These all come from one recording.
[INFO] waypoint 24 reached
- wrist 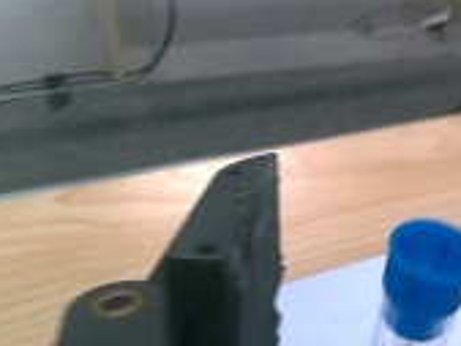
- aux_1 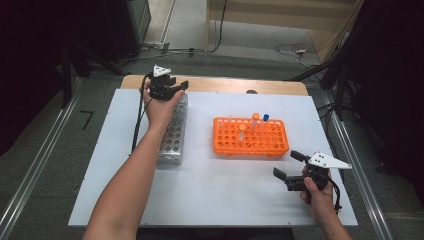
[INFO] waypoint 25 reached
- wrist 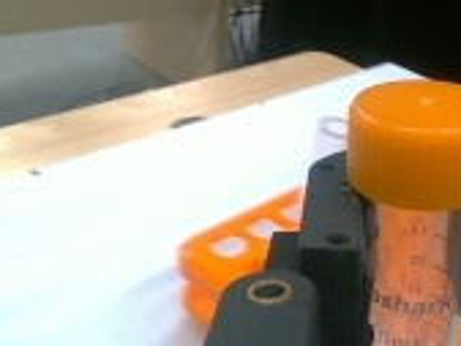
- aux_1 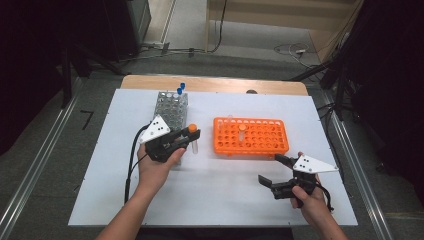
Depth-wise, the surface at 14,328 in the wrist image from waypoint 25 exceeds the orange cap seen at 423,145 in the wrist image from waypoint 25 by 21.5 cm.
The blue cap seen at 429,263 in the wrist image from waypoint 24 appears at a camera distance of 10.1 cm.
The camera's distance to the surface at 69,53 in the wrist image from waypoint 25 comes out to 237.7 cm.
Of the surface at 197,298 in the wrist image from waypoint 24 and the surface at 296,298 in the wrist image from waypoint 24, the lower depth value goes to the surface at 197,298 in the wrist image from waypoint 24.
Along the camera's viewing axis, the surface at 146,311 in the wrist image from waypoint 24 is 7.2 cm out.
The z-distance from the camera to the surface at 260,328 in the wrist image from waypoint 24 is 8.8 cm.
